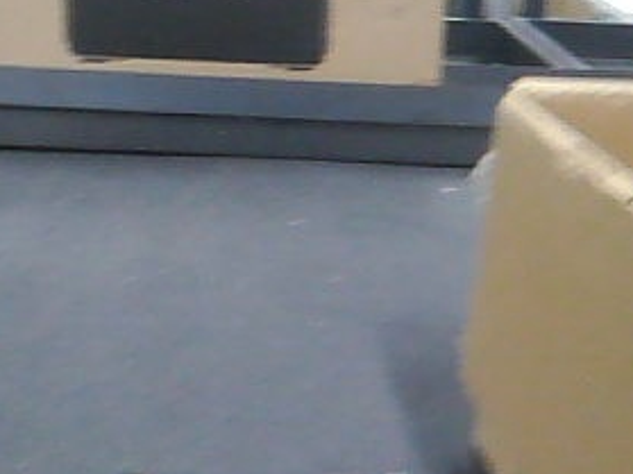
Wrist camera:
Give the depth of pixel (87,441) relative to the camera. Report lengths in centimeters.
About 57.6 cm.
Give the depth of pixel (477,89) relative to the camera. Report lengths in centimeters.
About 102.5 cm.
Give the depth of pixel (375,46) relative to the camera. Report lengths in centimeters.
About 102.8 cm.
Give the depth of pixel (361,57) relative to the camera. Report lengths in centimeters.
About 102.9 cm.
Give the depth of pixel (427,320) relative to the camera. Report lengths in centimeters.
About 74.7 cm.
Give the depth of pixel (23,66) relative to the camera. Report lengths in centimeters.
About 96.2 cm.
